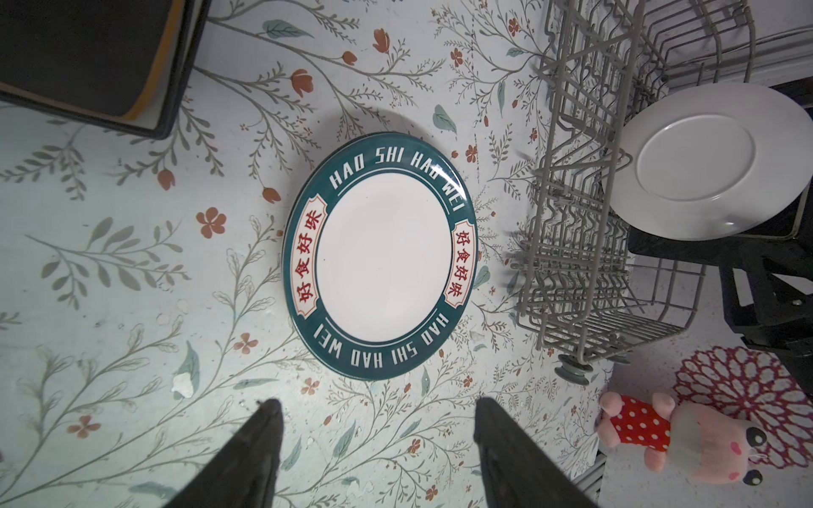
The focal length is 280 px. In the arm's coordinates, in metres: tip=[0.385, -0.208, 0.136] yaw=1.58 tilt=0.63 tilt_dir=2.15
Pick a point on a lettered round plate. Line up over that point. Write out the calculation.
Lettered round plate: pixel (378, 263)
Where the gripper would land: (302, 314)
Gap right in the image ≈ 0.064 m
Gap up in the image ≈ 0.022 m
Image right, in the arm's axes = (cos(yaw), sin(yaw)) = (cos(1.58), sin(1.58)) = (-0.009, 1.000)
Image up, in the arm's axes = (-sin(yaw), cos(yaw)) = (-1.000, -0.009)
Move = gap right × image right + gap up × image up = 0.064 × (-0.009, 1.000) + 0.022 × (-1.000, -0.009) = (-0.023, 0.064) m
Goal = tip + move = (0.385, -0.208) + (-0.023, 0.064) = (0.362, -0.144) m
Length of the move = √((-0.023)² + 0.064²) = 0.068 m
Already lined up (within 0.02 m)? 0.068 ≥ 0.02, so no
